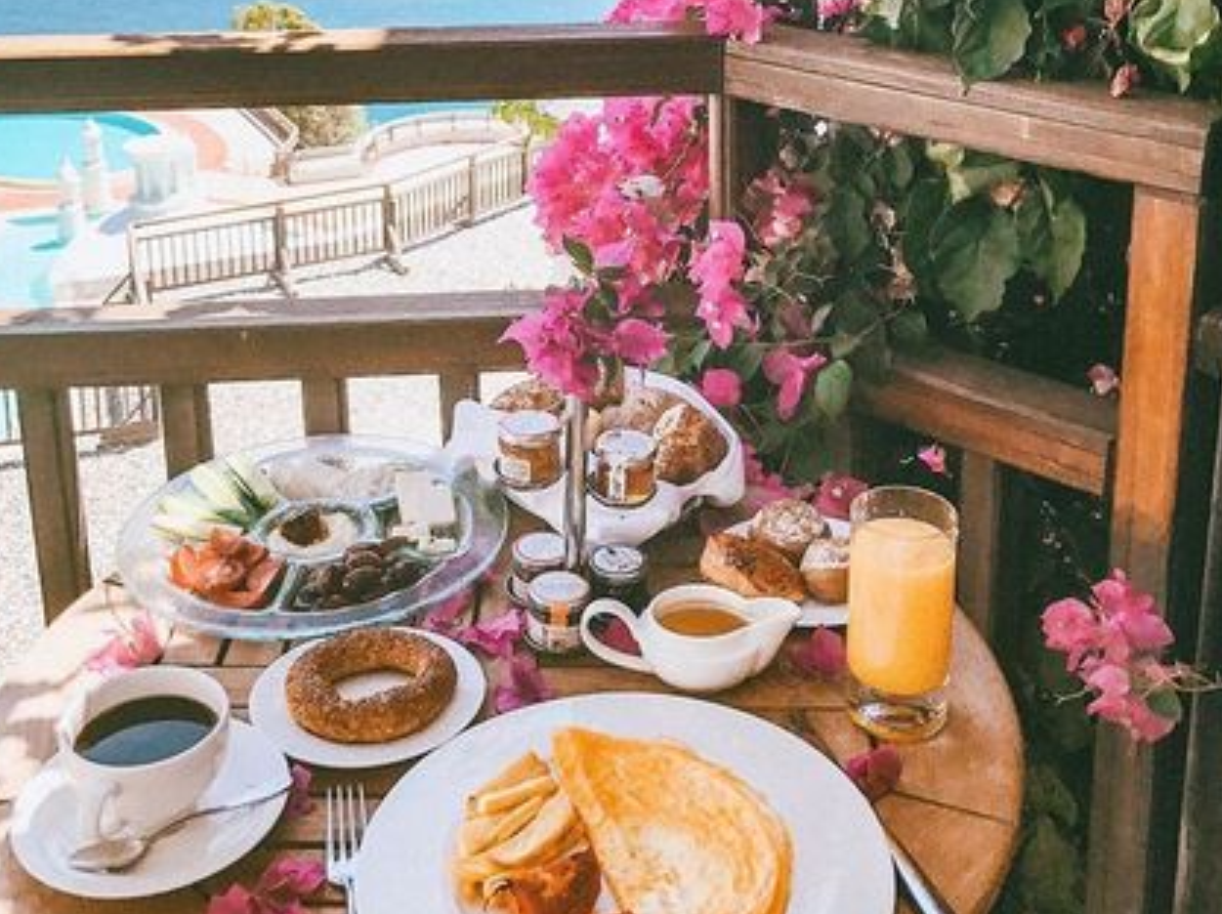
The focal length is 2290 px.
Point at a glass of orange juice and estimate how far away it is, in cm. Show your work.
Position in the image: (901, 610)
Edge pixels: (898, 739), (904, 484)
Span in pixels = sqrt((904 - 898)**2 + (739 - 484)**2) = 255 px
Real span ~ 14.7 cm
Depth = focal length * real span / span in pixels = 2290 * 14.7 / 255 = 132.0 cm
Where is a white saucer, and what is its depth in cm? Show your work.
Position in the image: (168, 851)
Edge pixels: (19, 859), (288, 795)
Span in pixels = sqrt((288 - 19)**2 + (859 - 795)**2) = 277 px
Real span ~ 14.6 cm
Depth = focal length * real span / span in pixels = 2290 * 14.6 / 277 = 120.7 cm
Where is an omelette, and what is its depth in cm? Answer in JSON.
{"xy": [678, 851], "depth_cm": 116.8}
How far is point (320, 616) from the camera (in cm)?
137.8
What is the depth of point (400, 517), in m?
1.494
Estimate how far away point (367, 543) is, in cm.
145.9
